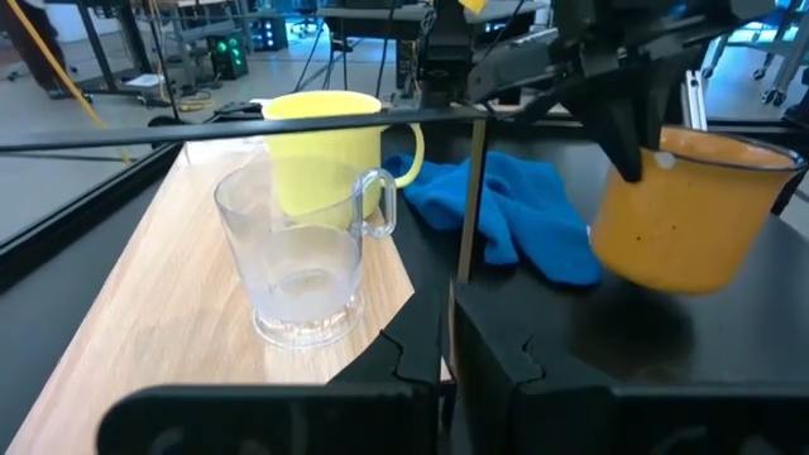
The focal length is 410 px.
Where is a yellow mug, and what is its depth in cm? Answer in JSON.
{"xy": [349, 147], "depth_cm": 29.4}
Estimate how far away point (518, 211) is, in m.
0.396
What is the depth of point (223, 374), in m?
0.216
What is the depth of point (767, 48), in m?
3.585
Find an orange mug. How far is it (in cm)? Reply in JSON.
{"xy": [678, 223], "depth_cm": 26.1}
